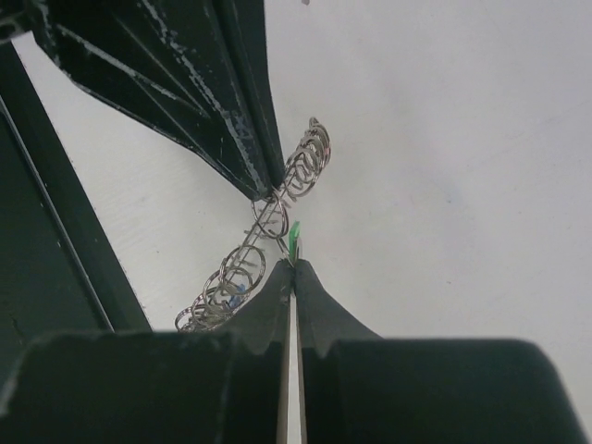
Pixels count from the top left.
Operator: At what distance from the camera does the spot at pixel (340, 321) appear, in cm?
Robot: approximately 8.6 cm
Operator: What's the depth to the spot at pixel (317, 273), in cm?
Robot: approximately 33.4 cm
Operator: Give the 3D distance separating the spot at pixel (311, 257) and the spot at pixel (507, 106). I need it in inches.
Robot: approximately 10.0 in
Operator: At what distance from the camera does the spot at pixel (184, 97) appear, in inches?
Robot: approximately 4.5 in
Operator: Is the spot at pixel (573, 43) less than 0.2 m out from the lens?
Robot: no
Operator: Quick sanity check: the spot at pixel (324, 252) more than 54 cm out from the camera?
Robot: no
